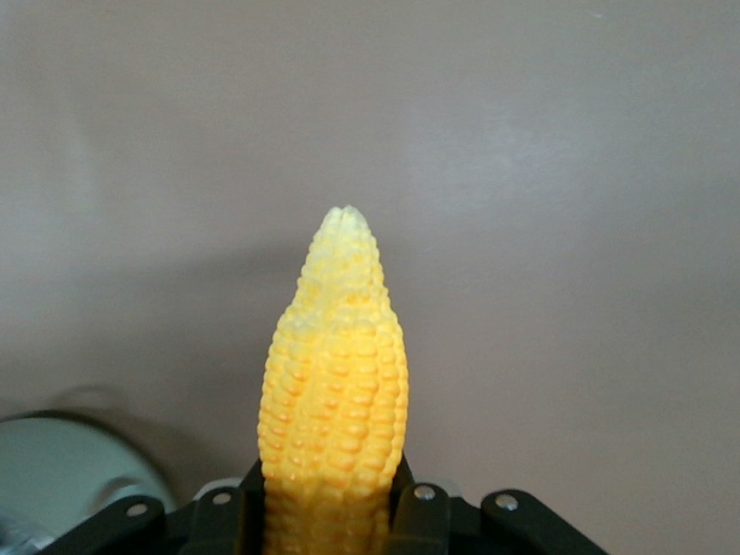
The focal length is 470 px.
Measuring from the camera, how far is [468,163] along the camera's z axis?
0.40m

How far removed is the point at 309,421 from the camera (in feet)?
0.38

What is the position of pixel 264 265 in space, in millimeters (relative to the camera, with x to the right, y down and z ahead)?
(-93, -11, 412)

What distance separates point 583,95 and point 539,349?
0.22 metres

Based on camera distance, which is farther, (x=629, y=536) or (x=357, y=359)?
(x=629, y=536)

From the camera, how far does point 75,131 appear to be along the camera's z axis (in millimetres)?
398

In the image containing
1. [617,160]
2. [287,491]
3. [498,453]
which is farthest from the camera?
[498,453]

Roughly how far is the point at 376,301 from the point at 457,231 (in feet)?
0.95

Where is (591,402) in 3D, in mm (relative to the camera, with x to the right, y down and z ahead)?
(203, 115, 425)

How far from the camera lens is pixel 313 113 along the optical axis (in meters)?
0.39

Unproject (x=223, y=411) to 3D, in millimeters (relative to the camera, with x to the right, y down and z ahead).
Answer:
(-137, 126, 435)

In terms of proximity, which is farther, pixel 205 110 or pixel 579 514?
pixel 579 514

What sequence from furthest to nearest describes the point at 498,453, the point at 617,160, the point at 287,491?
the point at 498,453, the point at 617,160, the point at 287,491

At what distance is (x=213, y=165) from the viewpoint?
400 mm

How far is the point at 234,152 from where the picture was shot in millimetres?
398

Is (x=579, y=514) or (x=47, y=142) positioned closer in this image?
(x=47, y=142)

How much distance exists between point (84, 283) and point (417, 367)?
311mm

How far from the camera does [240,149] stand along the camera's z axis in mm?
397

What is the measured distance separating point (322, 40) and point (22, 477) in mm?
415

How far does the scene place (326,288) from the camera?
0.13 m

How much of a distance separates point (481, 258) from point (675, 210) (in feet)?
0.56

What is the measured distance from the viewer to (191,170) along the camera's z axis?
0.40 meters

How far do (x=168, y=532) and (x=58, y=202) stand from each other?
0.40 meters
